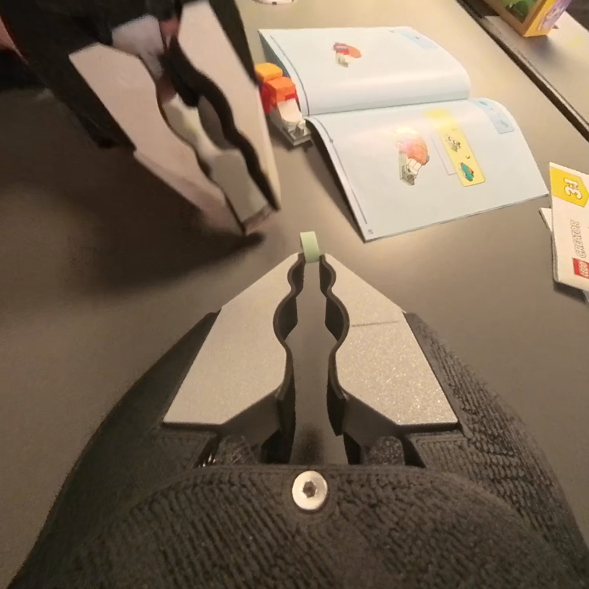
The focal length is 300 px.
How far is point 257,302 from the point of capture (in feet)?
0.337

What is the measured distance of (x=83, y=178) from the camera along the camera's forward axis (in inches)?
7.52

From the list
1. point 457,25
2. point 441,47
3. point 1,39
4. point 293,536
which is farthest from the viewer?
point 457,25

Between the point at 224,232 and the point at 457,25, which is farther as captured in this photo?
the point at 457,25

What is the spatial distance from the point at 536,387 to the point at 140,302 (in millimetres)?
224

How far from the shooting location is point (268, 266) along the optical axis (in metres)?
0.179

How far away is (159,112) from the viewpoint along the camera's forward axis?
0.466 ft

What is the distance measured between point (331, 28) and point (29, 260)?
33.3 centimetres

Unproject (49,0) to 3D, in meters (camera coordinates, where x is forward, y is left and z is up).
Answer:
(0.119, 0.095, 0.116)

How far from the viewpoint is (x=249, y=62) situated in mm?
151

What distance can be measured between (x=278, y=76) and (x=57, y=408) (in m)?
0.239

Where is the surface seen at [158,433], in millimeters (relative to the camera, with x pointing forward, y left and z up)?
(66, 28, -29)

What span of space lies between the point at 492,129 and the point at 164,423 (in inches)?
11.76

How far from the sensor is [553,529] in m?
0.048

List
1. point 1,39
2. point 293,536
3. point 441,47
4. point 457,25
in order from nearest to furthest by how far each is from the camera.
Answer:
point 293,536 < point 1,39 < point 441,47 < point 457,25

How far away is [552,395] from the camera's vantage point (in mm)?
162

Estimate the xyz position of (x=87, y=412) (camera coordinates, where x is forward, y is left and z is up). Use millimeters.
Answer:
(141, 91, -51)

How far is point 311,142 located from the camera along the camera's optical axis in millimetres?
224

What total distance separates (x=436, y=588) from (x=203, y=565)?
32 millimetres

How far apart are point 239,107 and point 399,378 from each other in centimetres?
15.3

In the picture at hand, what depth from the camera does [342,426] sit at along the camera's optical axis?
76 mm

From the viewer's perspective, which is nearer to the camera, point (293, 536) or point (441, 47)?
point (293, 536)
